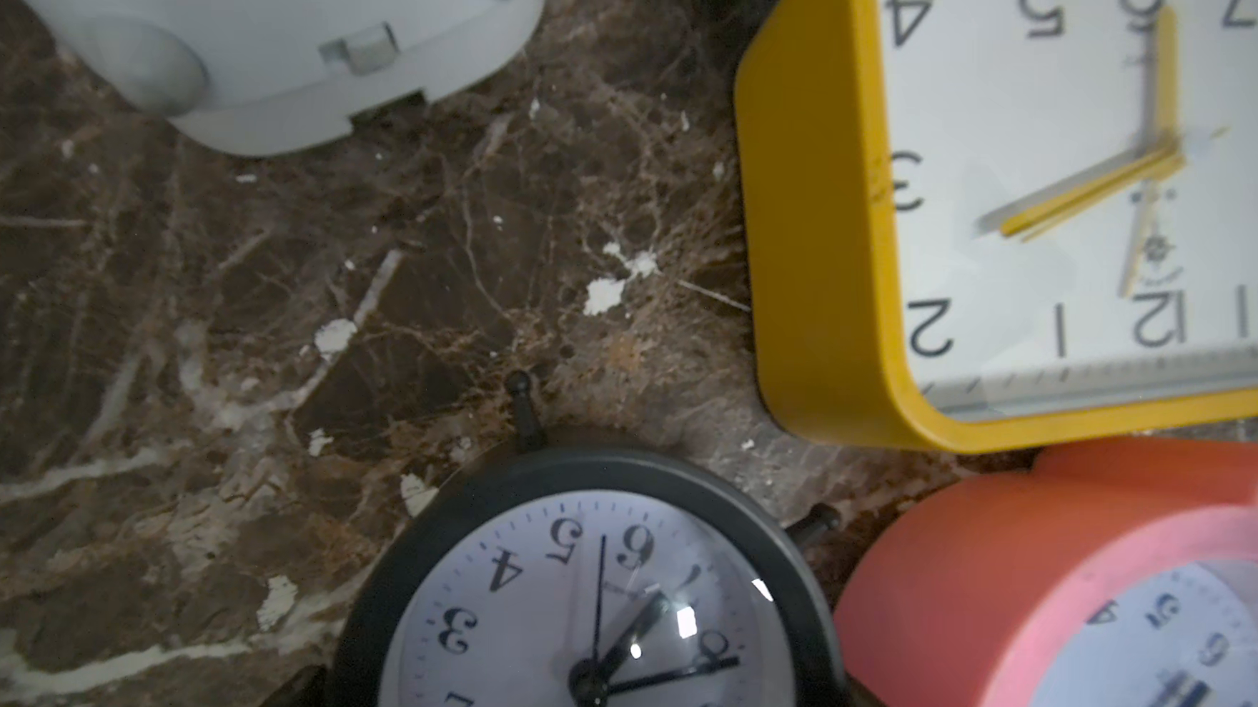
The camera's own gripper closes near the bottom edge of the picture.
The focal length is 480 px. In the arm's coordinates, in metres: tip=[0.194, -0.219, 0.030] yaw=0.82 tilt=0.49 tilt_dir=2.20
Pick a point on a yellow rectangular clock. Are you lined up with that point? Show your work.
Yellow rectangular clock: at (1003, 156)
Going straight down, the gripper lands at: (571, 693)
Error right in the picture ~ 0.084 m
Error up in the picture ~ 0.099 m
Picture right, in the arm's axes = (cos(yaw), sin(yaw)) = (cos(0.82), sin(0.82)) = (0.682, 0.731)
Picture up, in the arm's axes = (-sin(yaw), cos(yaw)) = (-0.731, 0.682)
Move = error right * picture right + error up * picture up = 0.084 * (0.682, 0.731) + 0.099 * (-0.731, 0.682) = (-0.015, 0.129) m
New position = tip + move = (0.194, -0.219) + (-0.015, 0.129) = (0.179, -0.090) m
Length of the move = sqrt((-0.015)**2 + 0.129**2) = 0.130 m
Lined up (within 0.02 m)? 0.130 >= 0.02, so no
